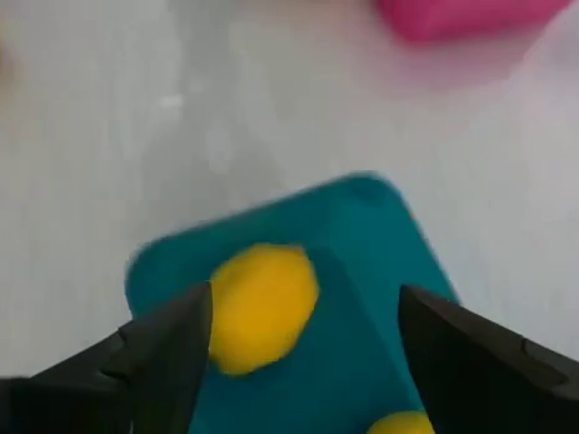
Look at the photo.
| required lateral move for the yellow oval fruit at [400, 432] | right |
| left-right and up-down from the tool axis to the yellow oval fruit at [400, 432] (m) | 0.05 to the right / 0.09 down |
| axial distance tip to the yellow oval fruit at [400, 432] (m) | 0.04 |
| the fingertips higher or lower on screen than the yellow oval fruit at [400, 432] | higher |
